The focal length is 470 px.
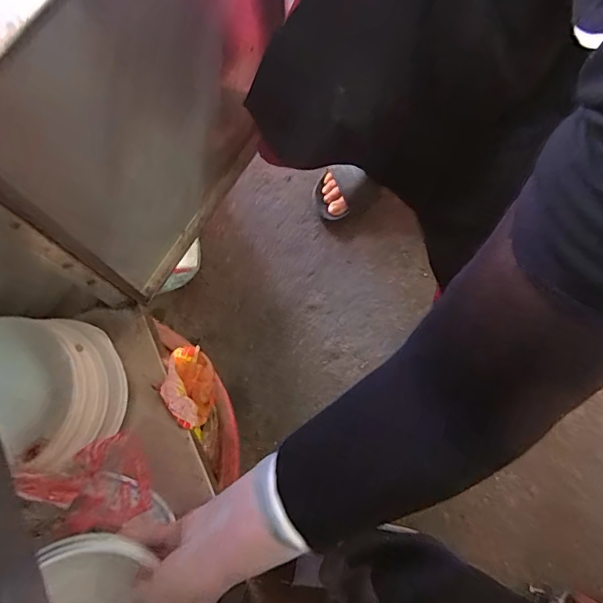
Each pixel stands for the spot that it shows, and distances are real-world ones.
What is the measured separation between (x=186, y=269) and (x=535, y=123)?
1.791 feet

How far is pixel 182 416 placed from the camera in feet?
2.025

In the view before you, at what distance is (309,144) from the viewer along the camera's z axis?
53.7 centimetres

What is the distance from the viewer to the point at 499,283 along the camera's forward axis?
0.871 ft

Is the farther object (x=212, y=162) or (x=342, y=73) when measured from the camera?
(x=212, y=162)

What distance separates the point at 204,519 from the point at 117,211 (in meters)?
0.331

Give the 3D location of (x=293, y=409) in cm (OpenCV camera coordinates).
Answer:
(-1.4, 18.0, 78.2)

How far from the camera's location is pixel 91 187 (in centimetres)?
45.5

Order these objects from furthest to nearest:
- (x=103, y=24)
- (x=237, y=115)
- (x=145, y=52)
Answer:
1. (x=237, y=115)
2. (x=145, y=52)
3. (x=103, y=24)

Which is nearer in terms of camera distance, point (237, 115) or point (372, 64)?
point (372, 64)

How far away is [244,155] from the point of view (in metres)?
0.704

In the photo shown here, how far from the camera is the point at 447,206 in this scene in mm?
607

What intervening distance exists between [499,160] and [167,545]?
48.6cm

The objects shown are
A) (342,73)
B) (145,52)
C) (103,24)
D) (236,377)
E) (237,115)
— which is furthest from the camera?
(236,377)

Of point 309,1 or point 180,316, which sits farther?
point 180,316

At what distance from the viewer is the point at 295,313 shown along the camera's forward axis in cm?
81.1

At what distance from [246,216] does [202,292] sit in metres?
0.160

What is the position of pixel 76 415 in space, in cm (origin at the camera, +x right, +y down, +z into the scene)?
(-25.8, 13.1, 53.8)

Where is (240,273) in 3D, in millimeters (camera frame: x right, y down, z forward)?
(-109, -49, 833)

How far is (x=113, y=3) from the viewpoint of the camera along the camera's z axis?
14.19 inches

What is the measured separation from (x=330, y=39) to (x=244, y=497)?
0.422 m

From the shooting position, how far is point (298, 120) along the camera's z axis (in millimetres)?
527

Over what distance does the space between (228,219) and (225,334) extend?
211 millimetres
